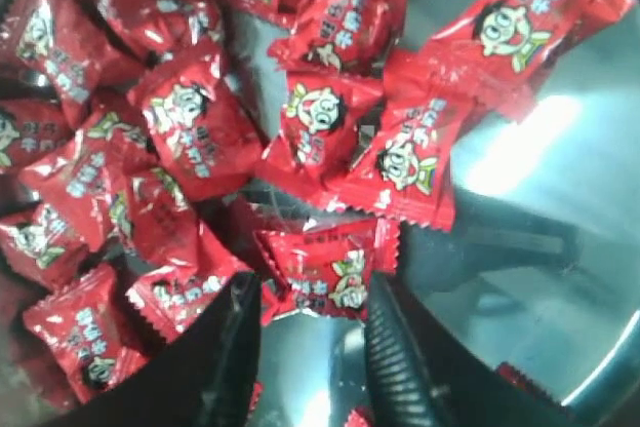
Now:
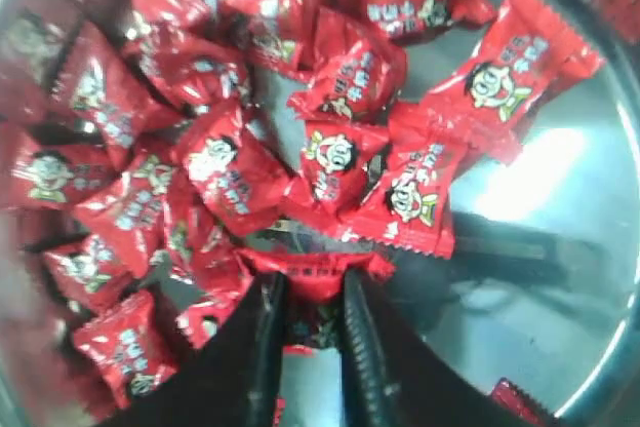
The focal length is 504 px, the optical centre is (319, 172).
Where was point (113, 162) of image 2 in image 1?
[68, 120]
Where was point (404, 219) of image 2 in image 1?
[398, 186]
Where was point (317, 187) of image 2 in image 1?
[299, 149]
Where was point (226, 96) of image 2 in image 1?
[194, 42]
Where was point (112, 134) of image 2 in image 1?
[64, 87]
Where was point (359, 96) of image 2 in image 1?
[349, 43]
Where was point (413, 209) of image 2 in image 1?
[409, 175]
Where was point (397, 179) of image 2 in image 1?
[391, 140]
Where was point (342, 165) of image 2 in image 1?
[327, 124]
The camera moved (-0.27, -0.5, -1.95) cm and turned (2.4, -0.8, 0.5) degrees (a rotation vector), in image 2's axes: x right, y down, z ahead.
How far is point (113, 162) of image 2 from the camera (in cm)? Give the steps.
Same point in image 1: (68, 120)
Lens distortion: small
With the camera's turn undone = (68, 120) rotated by (-2.4, 0.8, -0.5) degrees = (77, 144)
Disparity in x = 77 − 113 = -36 px
Pixels from centre = 77 − 319 = -242 px
Depth = (focal length × move right − pixels from centre × move ahead) ÷ disparity = (504 × (-0.27) − (-242) × (-1.95)) ÷ (-36) = (-136.08 − 471.9) ÷ (-36) = -607.98 ÷ (-36) = 16.9 cm
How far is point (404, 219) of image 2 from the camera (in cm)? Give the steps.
Same point in image 1: (398, 186)
Lens distortion: small
With the camera's turn undone = (398, 186) rotated by (-2.4, 0.8, -0.5) degrees = (406, 206)
Disparity in y = 206 − 219 = -13 px
Pixels from centre = 206 − 172 = 34 px
Depth = (focal length × move down − pixels from centre × move ahead) ÷ disparity = (504 × (-0.5) − 34 × (-1.95)) ÷ (-13) = (-252 − (-66.3)) ÷ (-13) = -185.7 ÷ (-13) = 14.3 cm
